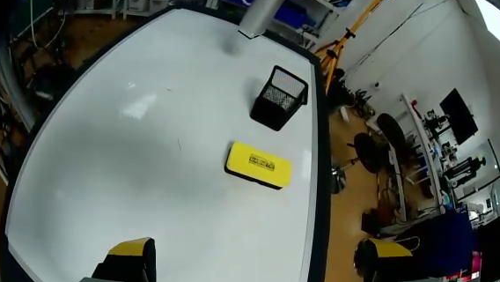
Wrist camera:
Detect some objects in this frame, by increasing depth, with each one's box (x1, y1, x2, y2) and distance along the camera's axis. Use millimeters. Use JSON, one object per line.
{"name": "yellow whiteboard eraser", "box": [224, 142, 291, 189], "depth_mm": 294}
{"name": "black mesh pen holder", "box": [250, 66, 308, 131], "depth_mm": 300}

